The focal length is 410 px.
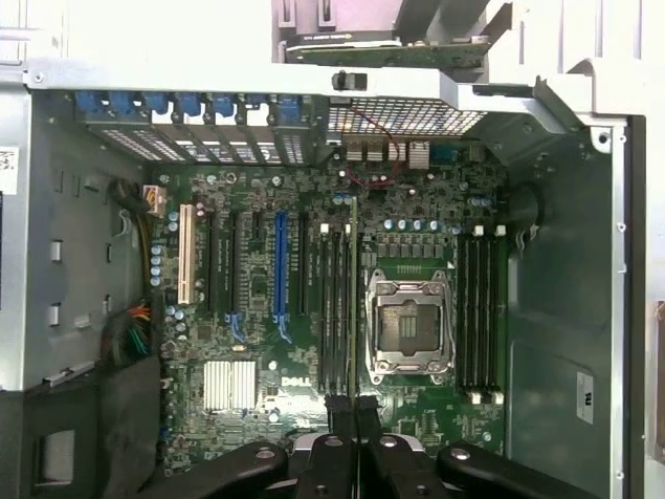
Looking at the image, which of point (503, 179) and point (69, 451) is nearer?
point (69, 451)

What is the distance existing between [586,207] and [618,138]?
46 mm

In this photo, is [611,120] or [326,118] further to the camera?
[326,118]

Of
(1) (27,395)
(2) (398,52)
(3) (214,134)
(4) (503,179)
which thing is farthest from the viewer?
(4) (503,179)

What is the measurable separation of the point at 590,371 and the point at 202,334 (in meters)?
0.300

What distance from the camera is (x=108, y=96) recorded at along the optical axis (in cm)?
25.5

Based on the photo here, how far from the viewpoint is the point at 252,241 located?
1.214 feet

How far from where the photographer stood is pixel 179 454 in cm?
36.2

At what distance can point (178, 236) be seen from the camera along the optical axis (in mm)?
366

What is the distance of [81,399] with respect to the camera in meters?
0.241

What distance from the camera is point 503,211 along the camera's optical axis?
1.249 feet

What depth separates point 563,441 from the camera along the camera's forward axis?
28.5cm

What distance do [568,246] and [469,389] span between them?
154mm

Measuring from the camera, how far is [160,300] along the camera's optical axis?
1.175 feet

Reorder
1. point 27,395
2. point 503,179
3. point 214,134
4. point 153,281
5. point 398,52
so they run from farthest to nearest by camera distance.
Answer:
point 503,179 > point 153,281 > point 398,52 > point 214,134 > point 27,395

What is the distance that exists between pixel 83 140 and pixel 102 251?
7.8 cm

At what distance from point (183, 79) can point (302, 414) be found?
0.936 feet

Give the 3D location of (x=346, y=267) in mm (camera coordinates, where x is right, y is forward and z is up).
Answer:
(12, 372, -17)

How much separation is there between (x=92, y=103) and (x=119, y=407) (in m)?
0.197

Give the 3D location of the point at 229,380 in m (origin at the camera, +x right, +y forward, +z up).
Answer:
(-0.090, 0.358, -0.114)

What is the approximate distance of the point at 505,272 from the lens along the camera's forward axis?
0.378 m

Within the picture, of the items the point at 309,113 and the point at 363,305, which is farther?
the point at 363,305

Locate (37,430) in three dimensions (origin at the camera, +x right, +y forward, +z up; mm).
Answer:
(-163, 223, -100)
